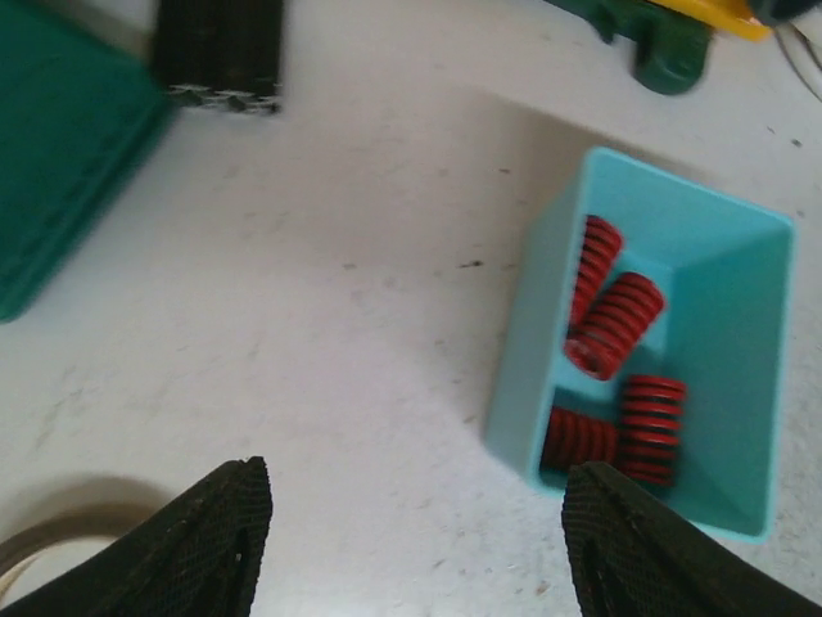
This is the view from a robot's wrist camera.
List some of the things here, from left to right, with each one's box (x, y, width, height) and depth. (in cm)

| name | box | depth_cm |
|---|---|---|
| dark green plastic tray | [0, 0, 173, 321] | 19.4 |
| light blue plastic bin | [485, 149, 309, 392] | 25.6 |
| red ribbed cylinder | [542, 406, 77, 64] | 23.1 |
| red ribbed cylinder | [565, 273, 100, 107] | 24.3 |
| red ribbed cylinder | [569, 215, 54, 111] | 25.0 |
| red ribbed cylinder | [615, 375, 72, 111] | 24.3 |

